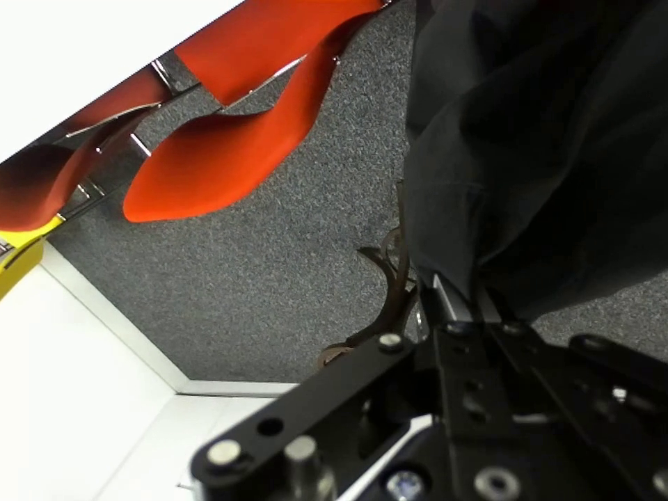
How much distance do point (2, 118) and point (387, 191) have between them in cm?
100.9

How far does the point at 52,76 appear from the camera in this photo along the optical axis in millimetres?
700

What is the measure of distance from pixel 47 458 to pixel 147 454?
19.52 inches

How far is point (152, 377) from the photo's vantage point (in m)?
3.17

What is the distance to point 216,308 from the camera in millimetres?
2530

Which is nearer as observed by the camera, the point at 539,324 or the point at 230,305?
the point at 539,324

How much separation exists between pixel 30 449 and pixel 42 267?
0.96 m

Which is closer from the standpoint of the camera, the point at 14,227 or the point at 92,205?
the point at 14,227

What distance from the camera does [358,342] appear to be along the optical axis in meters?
1.24

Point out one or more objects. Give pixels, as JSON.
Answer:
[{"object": "black garment", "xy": [527, 159]}]

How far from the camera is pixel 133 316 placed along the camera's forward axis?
9.963 feet

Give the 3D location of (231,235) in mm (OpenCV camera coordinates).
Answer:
(-432, -64, 2056)

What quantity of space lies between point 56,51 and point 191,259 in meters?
1.71

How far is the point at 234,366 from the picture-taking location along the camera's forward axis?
9.561ft

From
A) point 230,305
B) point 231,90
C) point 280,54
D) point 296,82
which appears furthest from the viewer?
point 230,305

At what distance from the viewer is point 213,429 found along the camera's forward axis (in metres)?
2.76

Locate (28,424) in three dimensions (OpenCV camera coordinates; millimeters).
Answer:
(-1571, 899, 2584)

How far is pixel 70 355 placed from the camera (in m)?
2.81
